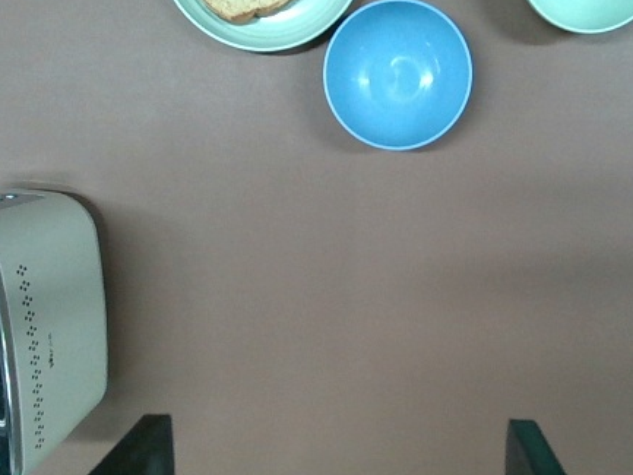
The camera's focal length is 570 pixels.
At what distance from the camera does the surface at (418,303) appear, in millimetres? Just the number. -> 607
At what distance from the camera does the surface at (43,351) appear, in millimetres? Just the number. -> 517
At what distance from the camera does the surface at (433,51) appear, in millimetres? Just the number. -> 538
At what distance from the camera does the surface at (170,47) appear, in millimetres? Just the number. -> 581
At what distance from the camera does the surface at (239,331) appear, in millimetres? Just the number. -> 637
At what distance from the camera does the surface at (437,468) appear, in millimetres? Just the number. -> 646
